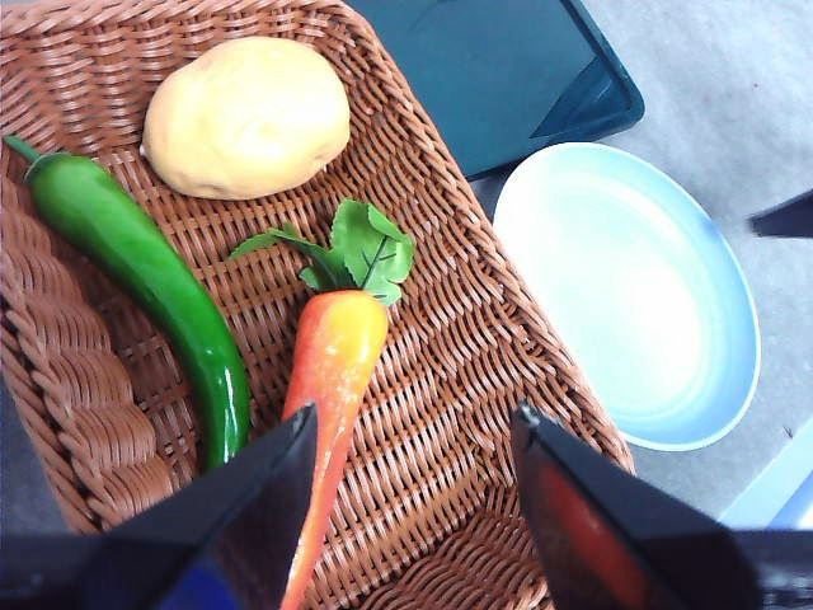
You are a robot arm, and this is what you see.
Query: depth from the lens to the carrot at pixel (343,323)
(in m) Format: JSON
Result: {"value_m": 0.235}
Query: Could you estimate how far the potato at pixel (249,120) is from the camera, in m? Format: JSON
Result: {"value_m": 0.233}
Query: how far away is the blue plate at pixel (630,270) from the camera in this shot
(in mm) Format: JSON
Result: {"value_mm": 386}
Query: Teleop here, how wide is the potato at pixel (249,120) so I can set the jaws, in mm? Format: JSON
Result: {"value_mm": 84}
